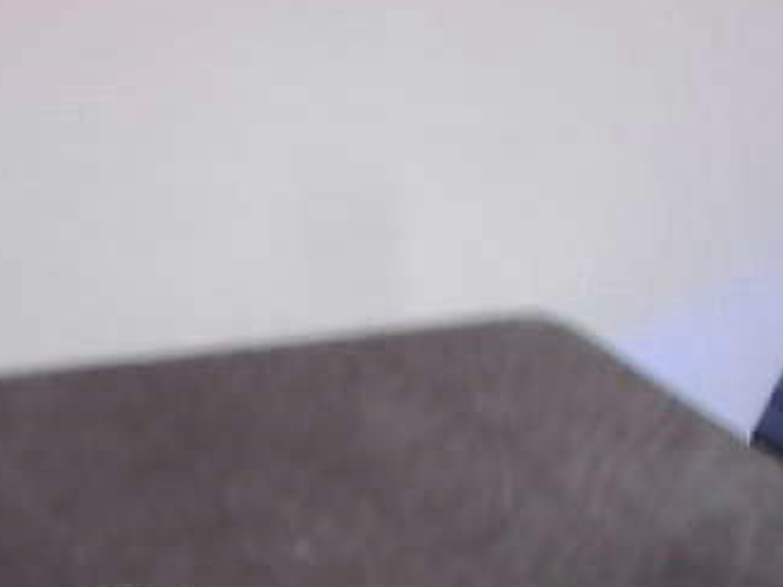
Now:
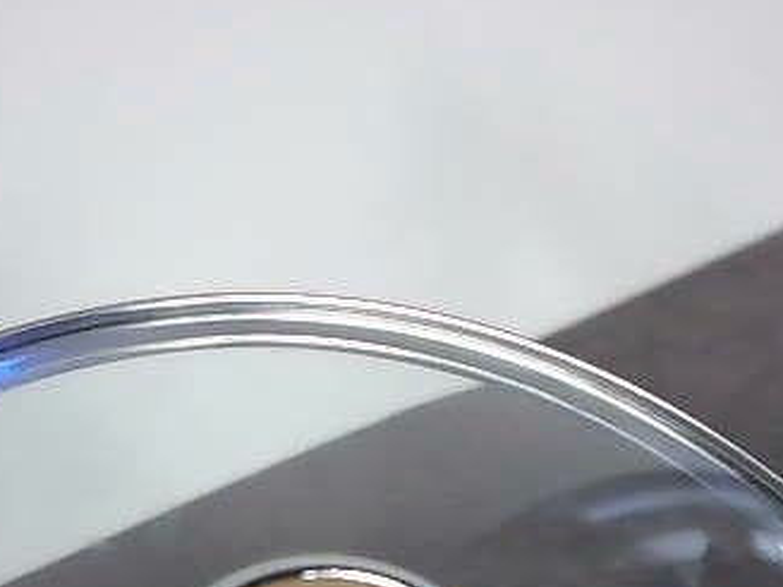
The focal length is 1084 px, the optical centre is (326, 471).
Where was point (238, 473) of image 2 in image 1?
out of view
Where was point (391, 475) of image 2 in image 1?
[71, 423]
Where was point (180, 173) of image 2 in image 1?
out of view
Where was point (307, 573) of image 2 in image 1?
moved
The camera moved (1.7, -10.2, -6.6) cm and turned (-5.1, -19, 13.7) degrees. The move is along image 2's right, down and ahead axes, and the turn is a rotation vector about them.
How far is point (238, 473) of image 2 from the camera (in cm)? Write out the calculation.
Match in image 1: out of view, so can't triangulate
Estimated depth ~ 95.7 cm
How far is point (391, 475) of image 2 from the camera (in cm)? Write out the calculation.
Match in image 1: (71, 423)
Lens distortion: small
Without the rotation = (71, 423) rotated by (5.1, 19, -13.7) degrees = (416, 346)
Parallax in y = 346 - 475 = -129 px
Pixels from centre = 346 - 471 = -125 px
Depth = (focal length * move down - pixels from centre * move ahead) / parallax = (1084 * (-10.2) - (-125) * (-6.6)) / (-129) = (-11056.8 - 825) / (-129) = -11881.8 / (-129) = 92.1 cm
